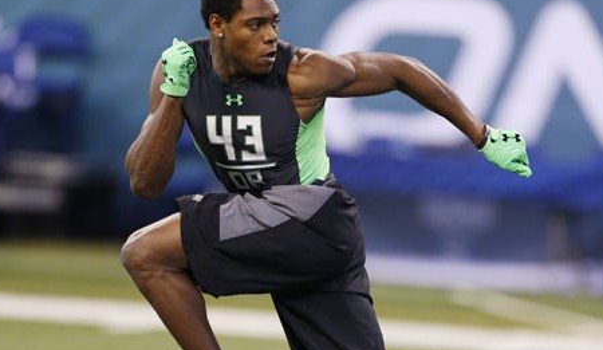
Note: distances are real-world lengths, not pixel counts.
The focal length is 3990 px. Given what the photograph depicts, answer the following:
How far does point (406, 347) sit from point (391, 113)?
11.9 metres

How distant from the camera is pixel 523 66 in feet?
127

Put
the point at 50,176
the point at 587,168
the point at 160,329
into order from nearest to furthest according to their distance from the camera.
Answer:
the point at 160,329, the point at 587,168, the point at 50,176

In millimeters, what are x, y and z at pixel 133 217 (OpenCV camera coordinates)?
(-1795, 458, 42603)

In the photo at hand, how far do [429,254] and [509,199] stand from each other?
3.45 feet

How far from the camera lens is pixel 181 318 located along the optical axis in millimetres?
15000

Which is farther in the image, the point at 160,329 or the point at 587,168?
the point at 587,168

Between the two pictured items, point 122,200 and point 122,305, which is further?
point 122,200

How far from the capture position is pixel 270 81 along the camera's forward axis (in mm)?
14737

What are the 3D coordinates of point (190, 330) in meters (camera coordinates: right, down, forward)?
(-0.42, 0.59, 15.05)

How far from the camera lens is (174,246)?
14924 mm

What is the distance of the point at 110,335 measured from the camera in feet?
92.3

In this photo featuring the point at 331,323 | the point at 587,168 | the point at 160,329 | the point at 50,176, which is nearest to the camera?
the point at 331,323

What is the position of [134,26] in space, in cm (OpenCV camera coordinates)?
(-178, -159, 4255)

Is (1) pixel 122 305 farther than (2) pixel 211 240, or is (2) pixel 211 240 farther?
(1) pixel 122 305

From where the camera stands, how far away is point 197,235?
48.8ft

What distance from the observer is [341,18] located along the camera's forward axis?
132 ft

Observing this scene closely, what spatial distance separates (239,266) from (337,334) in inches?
17.8

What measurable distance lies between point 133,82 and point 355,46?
3394 mm

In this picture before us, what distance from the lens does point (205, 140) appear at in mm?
14816

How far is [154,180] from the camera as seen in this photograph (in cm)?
1494

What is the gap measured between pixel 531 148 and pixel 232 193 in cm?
2204

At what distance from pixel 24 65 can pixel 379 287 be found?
8472mm
